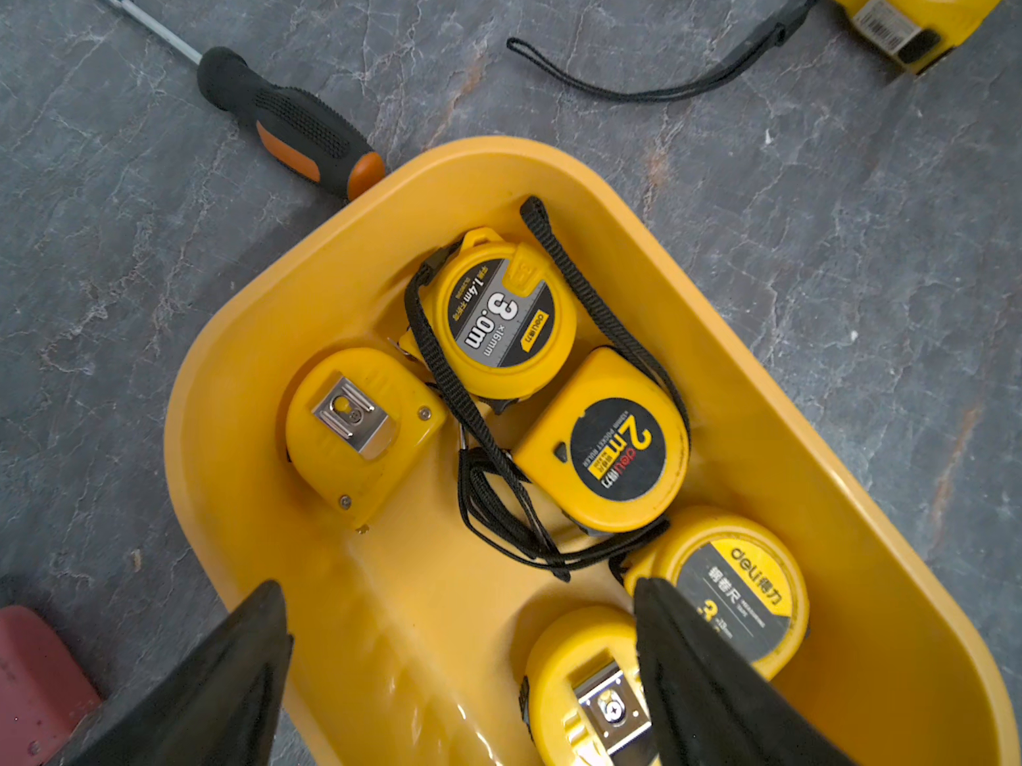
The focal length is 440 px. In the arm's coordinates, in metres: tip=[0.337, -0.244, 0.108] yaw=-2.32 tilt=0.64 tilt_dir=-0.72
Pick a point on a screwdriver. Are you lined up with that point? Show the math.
Screwdriver: at (310, 137)
Going straight down, the gripper lands at: (461, 527)
Offset right in the image ≈ -0.061 m
Offset up in the image ≈ 0.151 m
Image right, in the arm's axes = (cos(yaw), sin(yaw)) = (cos(-2.32), sin(-2.32)) = (-0.681, -0.732)
Image up, in the arm's axes = (-sin(yaw), cos(yaw)) = (0.732, -0.681)
Move = offset right · image right + offset up · image up = -0.061 · (-0.681, -0.732) + 0.151 · (0.732, -0.681) = (0.152, -0.058) m
Goal = tip + move = (0.337, -0.244) + (0.152, -0.058) = (0.489, -0.302) m
Distance to move = √(0.152² + (-0.058)²) = 0.163 m
Lined up (within 0.02 m)? 0.163 ≥ 0.02, so no
